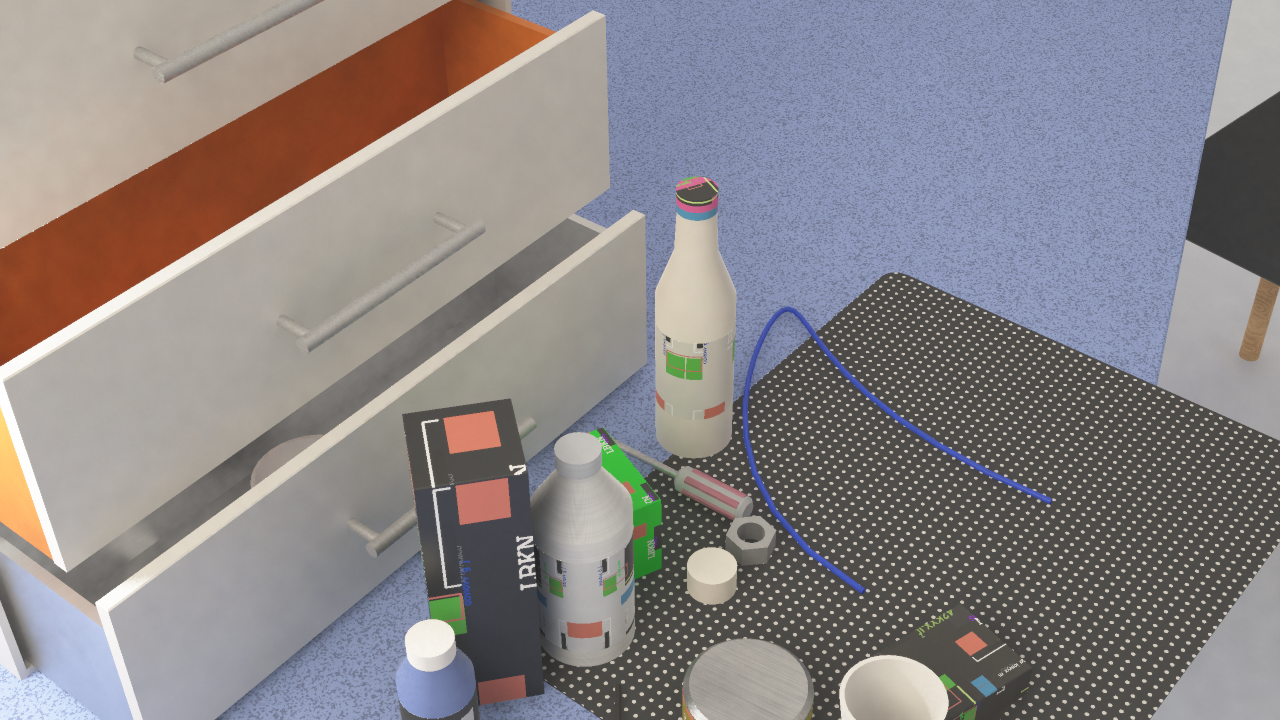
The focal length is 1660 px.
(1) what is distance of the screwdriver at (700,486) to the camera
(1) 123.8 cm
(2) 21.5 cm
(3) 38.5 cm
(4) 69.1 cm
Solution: 1
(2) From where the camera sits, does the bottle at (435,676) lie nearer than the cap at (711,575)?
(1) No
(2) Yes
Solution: 2
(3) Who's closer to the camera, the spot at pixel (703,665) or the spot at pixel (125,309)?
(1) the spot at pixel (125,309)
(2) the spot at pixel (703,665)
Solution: 1
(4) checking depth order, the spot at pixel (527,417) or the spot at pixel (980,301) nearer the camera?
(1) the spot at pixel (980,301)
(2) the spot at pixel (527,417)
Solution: 2
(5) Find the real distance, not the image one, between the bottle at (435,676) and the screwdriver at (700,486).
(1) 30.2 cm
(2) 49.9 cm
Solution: 1
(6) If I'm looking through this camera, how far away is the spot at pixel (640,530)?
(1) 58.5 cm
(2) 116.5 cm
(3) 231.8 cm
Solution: 2
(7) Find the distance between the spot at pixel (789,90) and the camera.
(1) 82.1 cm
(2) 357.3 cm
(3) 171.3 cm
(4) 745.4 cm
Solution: 3
